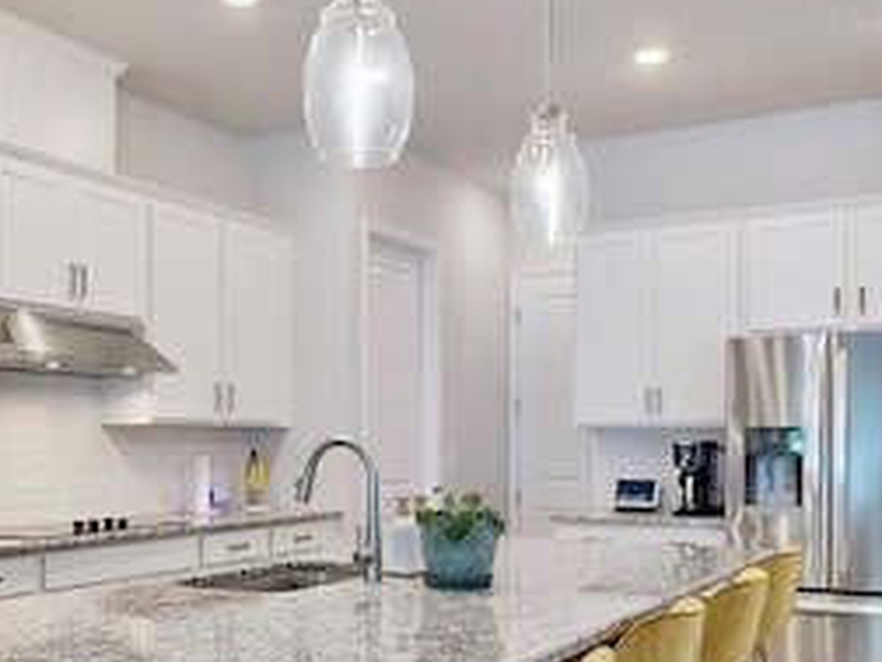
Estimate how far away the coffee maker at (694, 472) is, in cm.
547.7
